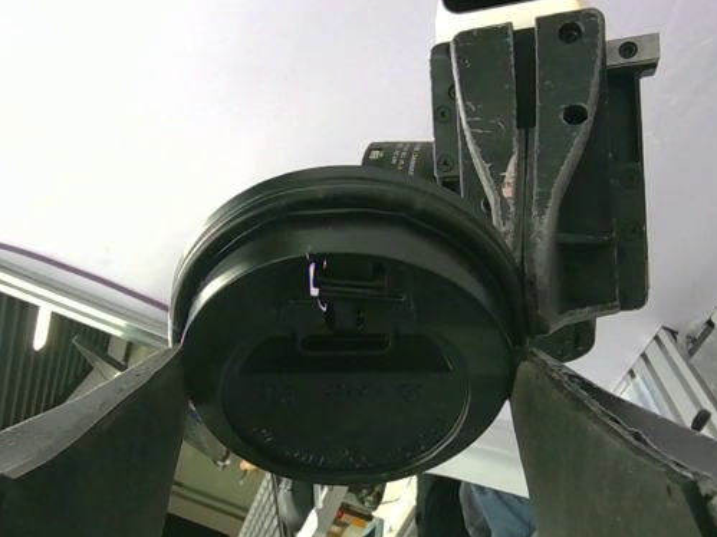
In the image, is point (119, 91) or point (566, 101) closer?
point (566, 101)

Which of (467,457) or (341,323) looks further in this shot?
(467,457)

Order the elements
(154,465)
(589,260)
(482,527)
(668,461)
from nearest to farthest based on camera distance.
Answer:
1. (668,461)
2. (154,465)
3. (589,260)
4. (482,527)

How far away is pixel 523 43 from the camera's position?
21.7cm

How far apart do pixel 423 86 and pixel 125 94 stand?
1.163 feet

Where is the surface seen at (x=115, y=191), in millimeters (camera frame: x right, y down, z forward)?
(-316, -100, 808)

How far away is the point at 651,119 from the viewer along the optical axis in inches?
27.79

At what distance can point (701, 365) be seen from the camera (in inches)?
27.80

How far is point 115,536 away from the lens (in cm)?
10.0

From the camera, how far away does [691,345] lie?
0.768 meters

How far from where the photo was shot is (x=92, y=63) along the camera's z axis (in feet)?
2.414

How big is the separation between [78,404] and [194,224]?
2.420 ft

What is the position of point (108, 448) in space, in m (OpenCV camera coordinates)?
(-0.040, 0.029, 0.097)

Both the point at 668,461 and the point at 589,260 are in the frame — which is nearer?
the point at 668,461

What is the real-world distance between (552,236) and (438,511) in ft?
2.968

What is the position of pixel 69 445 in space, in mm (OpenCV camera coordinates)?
(-41, 25, 86)

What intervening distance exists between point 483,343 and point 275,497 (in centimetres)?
80.2

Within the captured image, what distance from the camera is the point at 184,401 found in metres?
0.140

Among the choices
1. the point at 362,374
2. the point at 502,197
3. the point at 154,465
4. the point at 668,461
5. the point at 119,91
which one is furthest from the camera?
the point at 119,91

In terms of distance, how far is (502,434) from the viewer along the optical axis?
0.518 metres

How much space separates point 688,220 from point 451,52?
63.5 cm

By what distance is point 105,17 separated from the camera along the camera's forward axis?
71.0cm

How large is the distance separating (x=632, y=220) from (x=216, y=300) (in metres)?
0.149
